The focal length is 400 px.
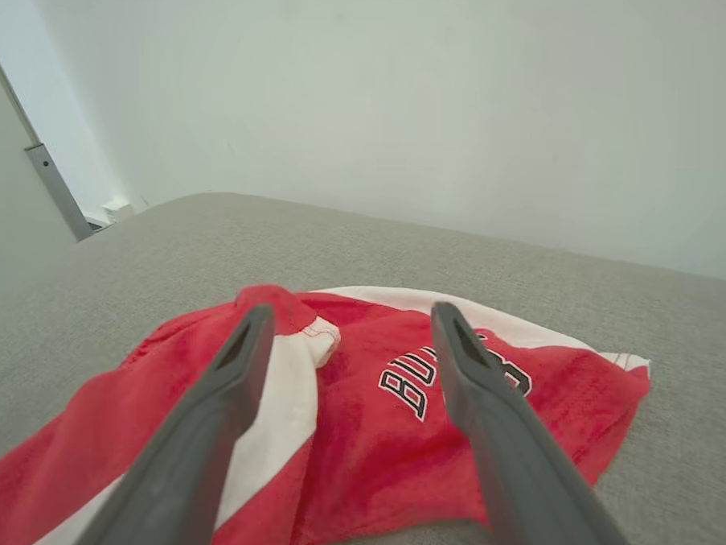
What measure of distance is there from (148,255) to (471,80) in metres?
0.429

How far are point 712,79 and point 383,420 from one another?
0.456 m

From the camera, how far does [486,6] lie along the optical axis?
1.458ft

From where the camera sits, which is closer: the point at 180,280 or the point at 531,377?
the point at 531,377

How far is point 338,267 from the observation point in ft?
1.130

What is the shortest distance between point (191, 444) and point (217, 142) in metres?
0.796

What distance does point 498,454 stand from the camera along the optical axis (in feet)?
0.217

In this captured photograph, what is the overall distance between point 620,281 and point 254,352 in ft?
0.912

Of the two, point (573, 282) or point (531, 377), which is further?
point (573, 282)

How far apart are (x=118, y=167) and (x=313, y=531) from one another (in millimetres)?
1100

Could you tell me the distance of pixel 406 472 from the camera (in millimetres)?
155

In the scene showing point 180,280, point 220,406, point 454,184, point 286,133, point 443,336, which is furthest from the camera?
point 286,133

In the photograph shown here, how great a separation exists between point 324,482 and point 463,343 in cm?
9.5

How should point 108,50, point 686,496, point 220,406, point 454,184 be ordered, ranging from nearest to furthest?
point 220,406
point 686,496
point 454,184
point 108,50

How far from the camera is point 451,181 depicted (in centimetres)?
55.7

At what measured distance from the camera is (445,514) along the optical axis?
14.7 centimetres

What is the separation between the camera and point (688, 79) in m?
0.380

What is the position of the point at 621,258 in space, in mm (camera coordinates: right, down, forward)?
(318, -17, 482)

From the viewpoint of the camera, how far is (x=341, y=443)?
15.9cm

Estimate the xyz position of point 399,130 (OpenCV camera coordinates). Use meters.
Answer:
(0.051, -0.197, 0.564)

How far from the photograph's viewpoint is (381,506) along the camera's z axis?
0.149 meters

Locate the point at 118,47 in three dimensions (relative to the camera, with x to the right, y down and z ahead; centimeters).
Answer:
(-47.7, -43.7, 78.8)

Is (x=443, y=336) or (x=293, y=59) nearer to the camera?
(x=443, y=336)
